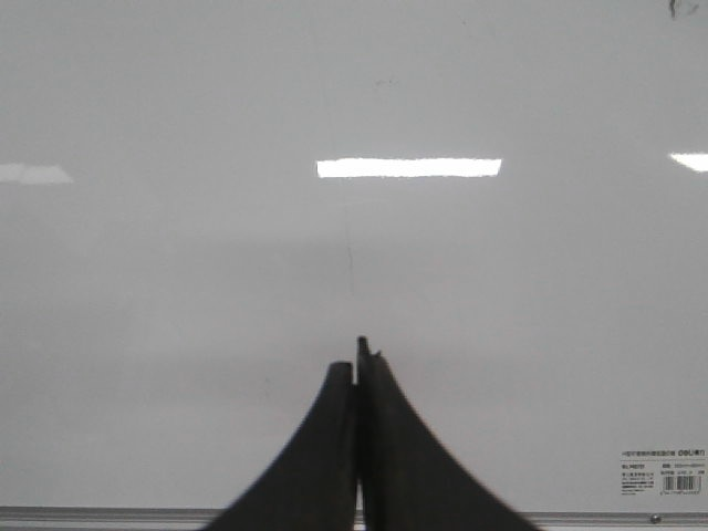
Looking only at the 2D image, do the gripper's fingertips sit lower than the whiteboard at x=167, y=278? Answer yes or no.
Yes.
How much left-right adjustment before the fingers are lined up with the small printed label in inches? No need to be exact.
Right: 7 inches.
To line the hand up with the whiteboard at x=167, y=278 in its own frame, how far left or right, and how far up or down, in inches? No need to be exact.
Left: 4 inches / down: 2 inches.
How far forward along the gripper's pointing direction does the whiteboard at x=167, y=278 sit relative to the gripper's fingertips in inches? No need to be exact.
8 inches.
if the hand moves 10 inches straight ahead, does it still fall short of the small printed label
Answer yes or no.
No.
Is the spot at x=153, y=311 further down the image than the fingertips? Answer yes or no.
No.
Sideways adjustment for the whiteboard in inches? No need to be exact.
Left: 4 inches.
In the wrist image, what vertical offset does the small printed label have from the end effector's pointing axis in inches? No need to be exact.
Down: 7 inches.
